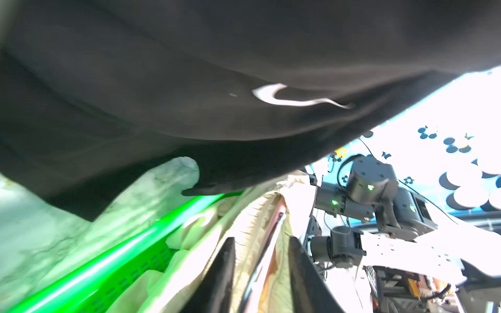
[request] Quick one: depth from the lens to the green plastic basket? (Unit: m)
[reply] 0.205
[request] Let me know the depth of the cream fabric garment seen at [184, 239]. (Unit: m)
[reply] 0.235
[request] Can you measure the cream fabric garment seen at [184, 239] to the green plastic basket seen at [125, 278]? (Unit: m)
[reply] 0.070
